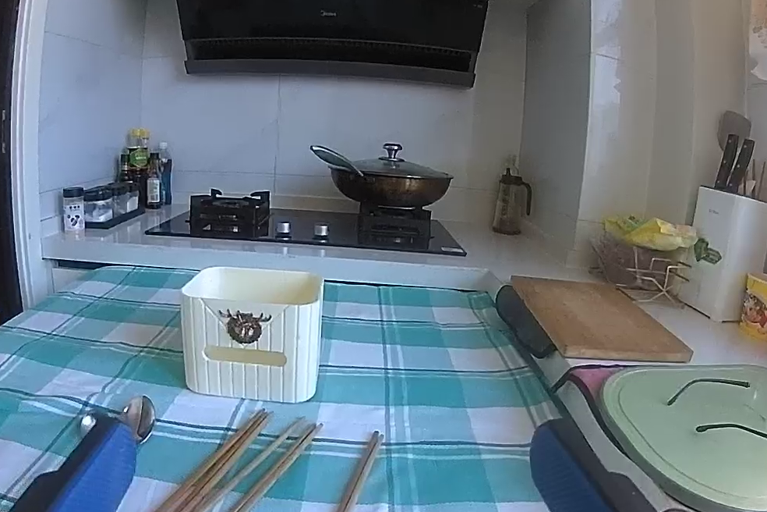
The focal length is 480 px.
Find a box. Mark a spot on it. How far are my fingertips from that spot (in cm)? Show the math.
Where the fingertips would meet: pixel (335, 409), depth ≈ 12.9 cm
Box: pixel (250, 324), depth ≈ 51.6 cm
Ahead = object depth − fingertip depth = 51.6 − 12.9 = 38.7 cm
Right of the fingertips ≈ -8.9 cm
Down from the fingertips ≈ 1.4 cm
Total distance = √(ahead² + right² + down²) = √(38.7² + (-8.9)² + 1.4²) = 39.7 cm
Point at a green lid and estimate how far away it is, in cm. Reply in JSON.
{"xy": [696, 472], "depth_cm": 29.5}
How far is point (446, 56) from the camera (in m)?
1.251
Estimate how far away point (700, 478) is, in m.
0.286
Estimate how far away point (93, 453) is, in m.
0.090
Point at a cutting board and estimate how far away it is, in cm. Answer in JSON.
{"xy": [588, 321], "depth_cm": 62.6}
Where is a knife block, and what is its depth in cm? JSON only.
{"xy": [735, 225], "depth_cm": 64.3}
